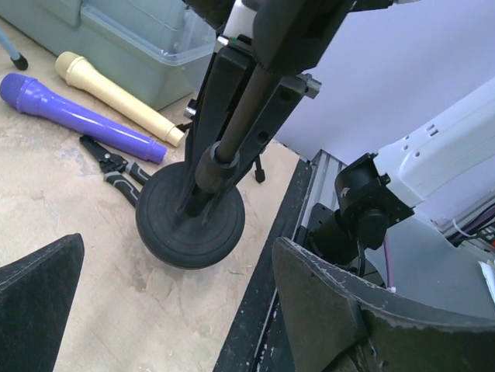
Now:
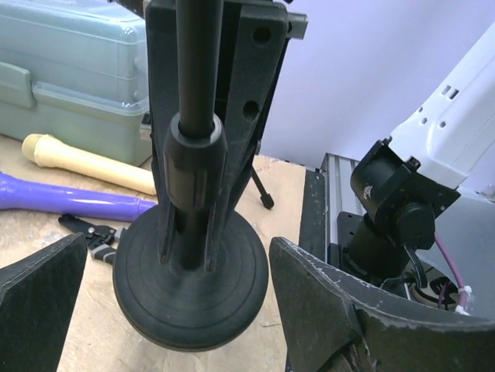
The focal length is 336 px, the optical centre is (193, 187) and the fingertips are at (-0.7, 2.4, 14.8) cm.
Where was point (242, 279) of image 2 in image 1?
[223, 232]
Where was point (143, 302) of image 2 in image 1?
[154, 228]
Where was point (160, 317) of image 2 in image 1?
[162, 240]
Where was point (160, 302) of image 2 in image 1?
[165, 231]
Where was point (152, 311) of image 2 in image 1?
[158, 235]
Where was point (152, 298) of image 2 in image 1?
[160, 227]
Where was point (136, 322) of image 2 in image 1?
[146, 239]
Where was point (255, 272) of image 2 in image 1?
[233, 229]
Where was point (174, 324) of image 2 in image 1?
[171, 247]
